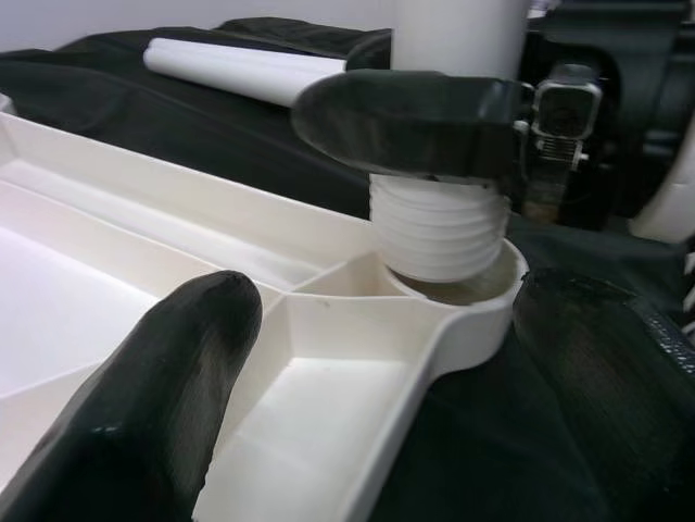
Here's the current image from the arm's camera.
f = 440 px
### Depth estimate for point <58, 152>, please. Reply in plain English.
0.306 metres, roughly.

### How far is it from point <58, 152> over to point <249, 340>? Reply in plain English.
roughly 0.293 metres

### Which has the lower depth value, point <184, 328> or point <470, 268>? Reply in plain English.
Point <184, 328>, by the look of it.

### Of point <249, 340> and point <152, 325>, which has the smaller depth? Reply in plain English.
Point <152, 325> sits closer.

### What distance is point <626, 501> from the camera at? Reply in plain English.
Roughly 0.067 metres.

